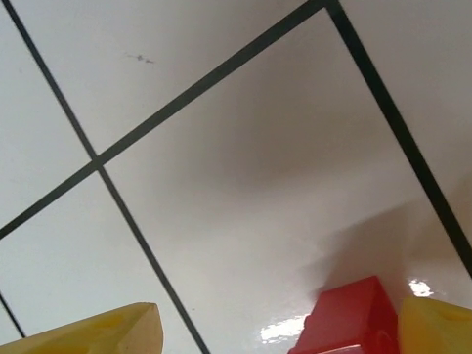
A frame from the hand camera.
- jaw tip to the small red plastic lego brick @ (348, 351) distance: 0.7 in
